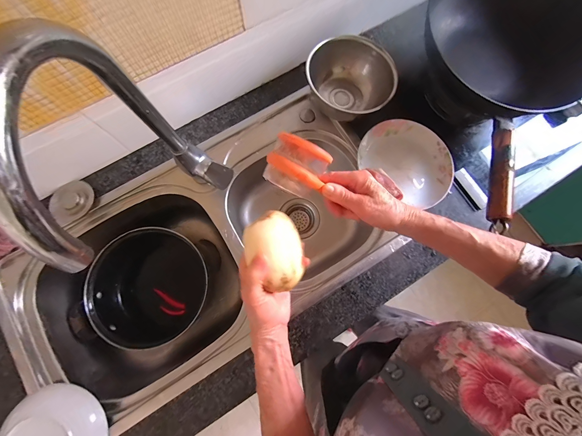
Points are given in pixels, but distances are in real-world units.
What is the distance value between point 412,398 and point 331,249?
0.414 meters

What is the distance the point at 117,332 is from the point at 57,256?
480 mm

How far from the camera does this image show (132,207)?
538mm

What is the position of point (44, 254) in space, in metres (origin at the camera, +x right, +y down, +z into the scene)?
(-0.169, 0.025, 0.172)

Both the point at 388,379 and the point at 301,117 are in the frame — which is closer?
the point at 388,379

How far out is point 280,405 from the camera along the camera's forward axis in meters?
0.285

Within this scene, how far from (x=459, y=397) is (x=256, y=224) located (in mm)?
237

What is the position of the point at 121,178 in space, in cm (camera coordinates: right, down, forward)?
(-35.7, -8.4, 53.1)

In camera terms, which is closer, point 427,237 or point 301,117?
point 427,237

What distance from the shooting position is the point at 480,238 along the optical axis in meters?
0.307

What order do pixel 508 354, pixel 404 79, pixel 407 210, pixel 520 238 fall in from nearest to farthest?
pixel 508 354, pixel 407 210, pixel 404 79, pixel 520 238

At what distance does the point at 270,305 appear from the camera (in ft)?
0.966

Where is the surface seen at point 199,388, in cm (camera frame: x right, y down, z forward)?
(-16.5, 30.7, 45.3)

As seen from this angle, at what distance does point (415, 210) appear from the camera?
31.5 centimetres

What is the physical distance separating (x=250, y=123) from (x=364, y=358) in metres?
0.494

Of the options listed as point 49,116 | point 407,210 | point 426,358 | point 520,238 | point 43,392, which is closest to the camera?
point 426,358

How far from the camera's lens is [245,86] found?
2.047ft

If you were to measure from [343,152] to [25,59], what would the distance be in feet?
1.644

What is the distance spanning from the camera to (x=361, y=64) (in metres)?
0.536

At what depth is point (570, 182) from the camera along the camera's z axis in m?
0.955

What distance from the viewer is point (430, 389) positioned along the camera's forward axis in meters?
0.219

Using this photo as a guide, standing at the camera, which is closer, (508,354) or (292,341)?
(508,354)

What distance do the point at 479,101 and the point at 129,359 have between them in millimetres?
864
